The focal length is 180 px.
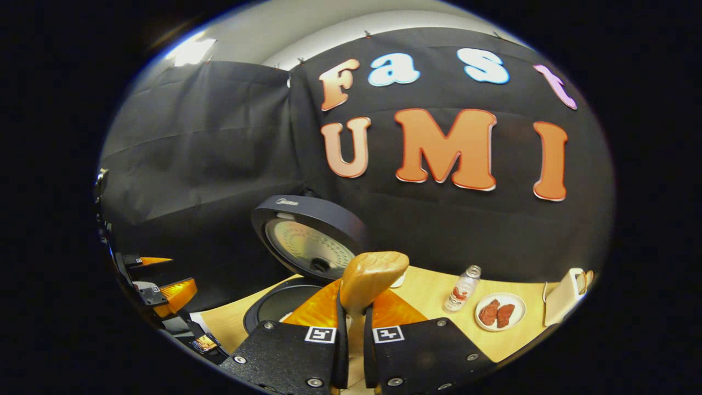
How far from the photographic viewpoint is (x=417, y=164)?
1.850ft

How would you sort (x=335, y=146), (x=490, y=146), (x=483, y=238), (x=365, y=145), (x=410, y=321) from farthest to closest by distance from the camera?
(x=335, y=146) > (x=365, y=145) > (x=483, y=238) > (x=490, y=146) > (x=410, y=321)

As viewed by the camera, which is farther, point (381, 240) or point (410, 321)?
point (381, 240)

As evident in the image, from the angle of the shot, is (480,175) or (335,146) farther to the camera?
(335,146)

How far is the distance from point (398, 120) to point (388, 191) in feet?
1.00

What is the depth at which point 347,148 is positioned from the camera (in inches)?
28.36

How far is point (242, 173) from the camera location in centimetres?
77.6

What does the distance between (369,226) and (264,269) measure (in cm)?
82.4

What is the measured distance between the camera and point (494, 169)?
15.73 inches

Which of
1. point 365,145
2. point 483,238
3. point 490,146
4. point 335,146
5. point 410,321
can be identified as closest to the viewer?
point 410,321

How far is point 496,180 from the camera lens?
406 mm

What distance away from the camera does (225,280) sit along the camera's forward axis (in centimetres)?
77.5

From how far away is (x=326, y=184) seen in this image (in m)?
0.85

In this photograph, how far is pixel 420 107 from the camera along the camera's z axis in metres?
0.49

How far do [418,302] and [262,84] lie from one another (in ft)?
4.52

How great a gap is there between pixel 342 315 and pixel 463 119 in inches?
24.05

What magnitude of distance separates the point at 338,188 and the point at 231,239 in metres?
0.70

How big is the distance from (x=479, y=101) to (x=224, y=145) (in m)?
1.09

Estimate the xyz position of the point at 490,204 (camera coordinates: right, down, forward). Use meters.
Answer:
(0.438, 0.012, 0.433)

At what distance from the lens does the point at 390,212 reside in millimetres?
678

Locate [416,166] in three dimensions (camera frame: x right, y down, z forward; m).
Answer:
(0.221, -0.135, 0.567)

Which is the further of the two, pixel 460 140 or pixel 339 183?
pixel 339 183

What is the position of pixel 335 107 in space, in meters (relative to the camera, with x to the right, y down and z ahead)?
(-0.078, -0.486, 0.701)
